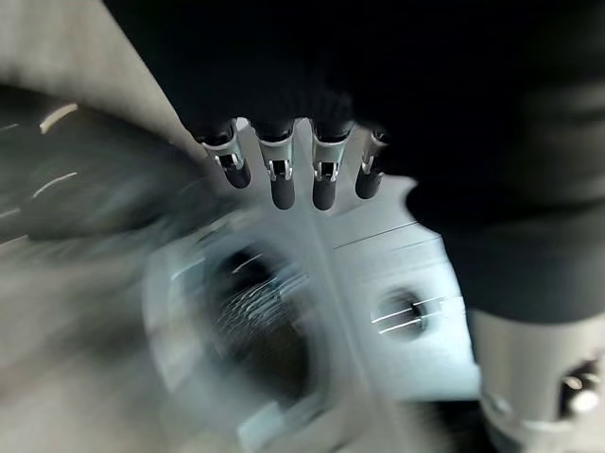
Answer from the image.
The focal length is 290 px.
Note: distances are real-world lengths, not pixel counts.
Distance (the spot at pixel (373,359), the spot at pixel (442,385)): 8.9 cm.
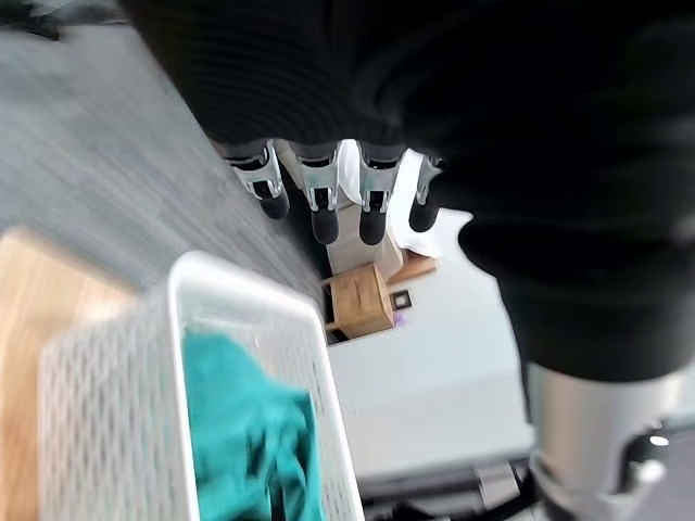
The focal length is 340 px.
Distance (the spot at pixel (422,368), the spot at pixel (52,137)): 144.8 cm.
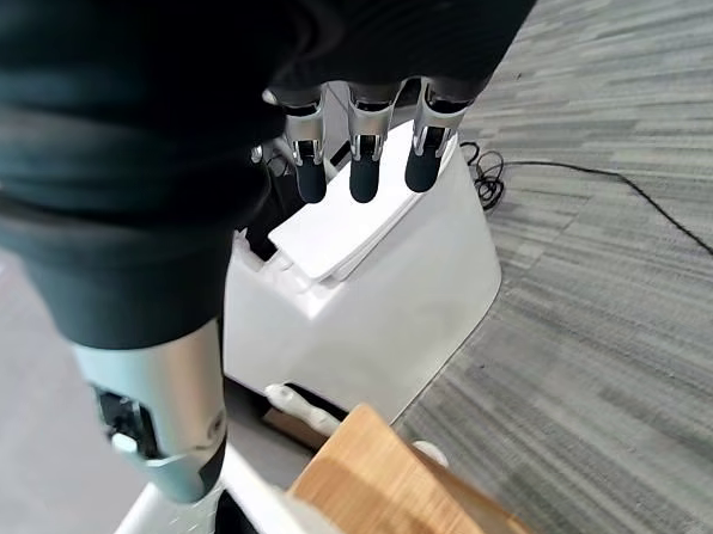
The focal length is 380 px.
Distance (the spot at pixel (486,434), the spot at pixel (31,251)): 81.1 cm.
